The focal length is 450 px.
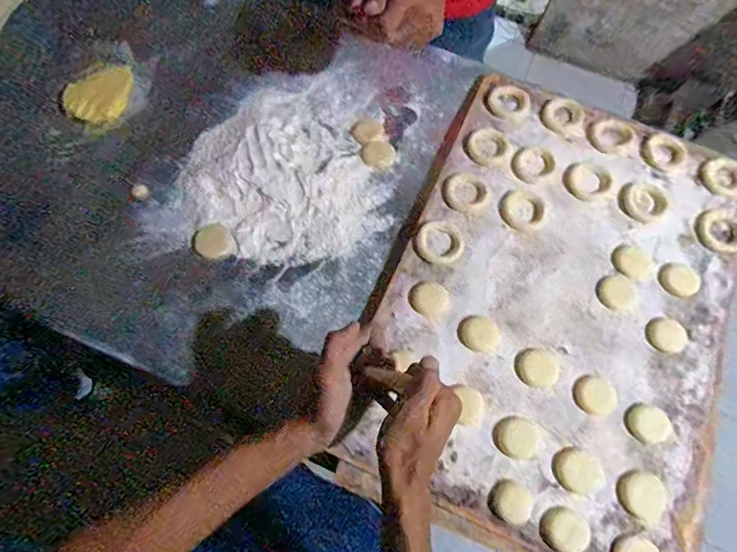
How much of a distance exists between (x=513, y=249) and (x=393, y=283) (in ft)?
0.57

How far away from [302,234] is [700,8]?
1885 mm

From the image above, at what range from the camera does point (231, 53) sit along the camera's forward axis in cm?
68.5

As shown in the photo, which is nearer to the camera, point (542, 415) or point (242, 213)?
point (542, 415)

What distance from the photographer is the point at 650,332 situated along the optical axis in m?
0.59

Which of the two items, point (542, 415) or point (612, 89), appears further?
point (612, 89)

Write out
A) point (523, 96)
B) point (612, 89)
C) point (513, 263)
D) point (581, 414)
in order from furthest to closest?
point (612, 89)
point (523, 96)
point (513, 263)
point (581, 414)

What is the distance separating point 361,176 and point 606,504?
0.52 m

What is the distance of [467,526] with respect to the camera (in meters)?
0.52

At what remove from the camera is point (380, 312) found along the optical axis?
579 millimetres

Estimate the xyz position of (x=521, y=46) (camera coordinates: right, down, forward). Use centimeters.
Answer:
(69.3, -104.3, 203.8)

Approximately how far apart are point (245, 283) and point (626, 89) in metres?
1.97

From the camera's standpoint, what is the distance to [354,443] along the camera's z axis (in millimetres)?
527

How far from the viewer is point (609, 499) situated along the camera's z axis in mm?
514

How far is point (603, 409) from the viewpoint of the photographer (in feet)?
1.80

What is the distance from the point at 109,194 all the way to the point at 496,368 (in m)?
0.58

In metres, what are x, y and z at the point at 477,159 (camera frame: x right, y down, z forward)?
(0.160, -0.172, 0.661)

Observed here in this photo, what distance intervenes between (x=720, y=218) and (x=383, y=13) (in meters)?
0.60

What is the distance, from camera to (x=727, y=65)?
163.9cm

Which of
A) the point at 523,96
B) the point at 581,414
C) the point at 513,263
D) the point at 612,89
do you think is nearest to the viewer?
the point at 581,414

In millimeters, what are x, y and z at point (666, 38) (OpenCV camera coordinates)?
(1151, -922, 1746)

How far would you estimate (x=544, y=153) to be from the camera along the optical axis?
666mm

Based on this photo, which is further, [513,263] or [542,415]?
[513,263]
